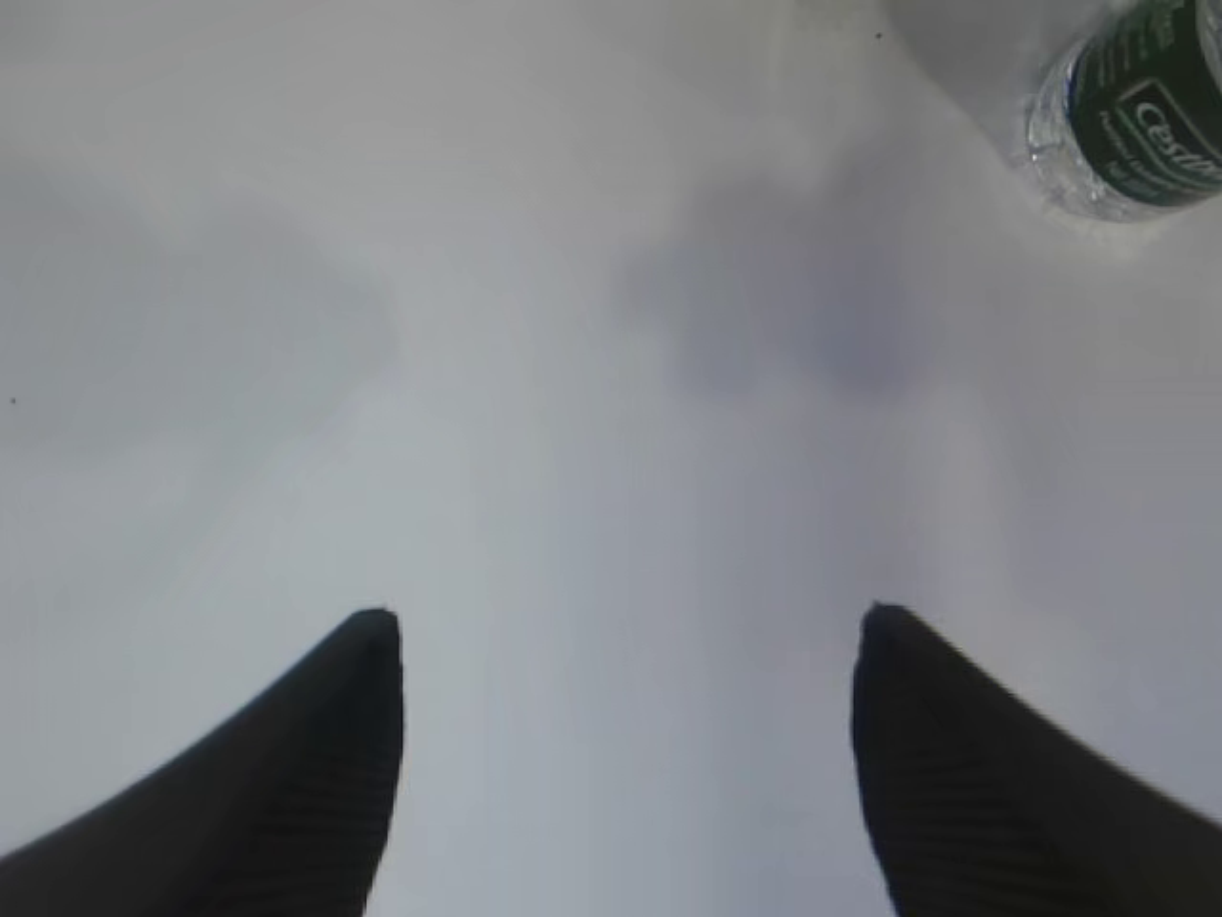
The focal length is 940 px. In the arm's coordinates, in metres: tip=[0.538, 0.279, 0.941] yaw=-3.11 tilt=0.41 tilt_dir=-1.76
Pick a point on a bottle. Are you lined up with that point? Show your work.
Bottle: pixel (1127, 109)
Spot straight below the gripper: (570, 549)
Offset right in the image: about 0.142 m
Offset up in the image: about 0.120 m
Image right, in the arm's axes = (cos(yaw), sin(yaw)) = (cos(-3.11), sin(-3.11)) = (-1.000, -0.032)
Image up, in the arm's axes = (-sin(yaw), cos(yaw)) = (0.032, -1.000)
Move = offset right * image right + offset up * image up = 0.142 * (-1.000, -0.032) + 0.120 * (0.032, -1.000) = (-0.138, -0.125) m
Target = tip + move = (0.538, 0.279) + (-0.138, -0.125) = (0.400, 0.154) m
Distance to move = sqrt((-0.138)^2 + (-0.125)^2) = 0.186 m
Lined up (within 0.02 m)? 0.186 >= 0.02, so no
